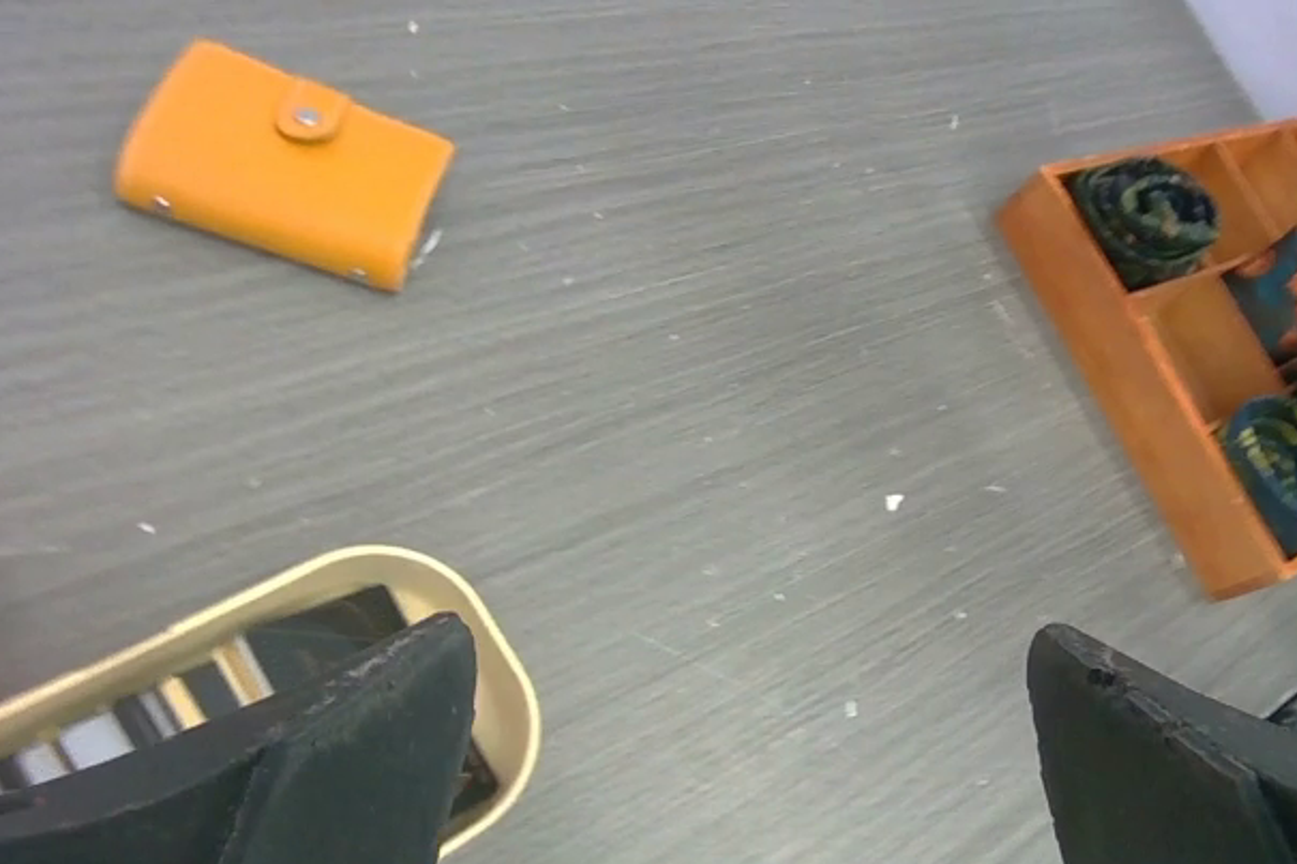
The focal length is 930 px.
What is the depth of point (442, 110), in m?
0.420
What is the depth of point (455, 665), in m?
0.137
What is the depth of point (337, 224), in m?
0.356
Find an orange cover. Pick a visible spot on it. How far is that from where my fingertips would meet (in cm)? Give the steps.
Where the fingertips would meet: at (747, 632), depth ≈ 14.9 cm
Orange cover: at (260, 159), depth ≈ 35.0 cm
Ahead = object depth − fingertip depth = 35.0 − 14.9 = 20.1 cm
Right of the fingertips ≈ -18.9 cm
Down from the fingertips ≈ -15.5 cm
Straight-line distance = √(ahead² + right² + down²) = √(20.1² + (-18.9)² + (-15.5)²) = 31.6 cm
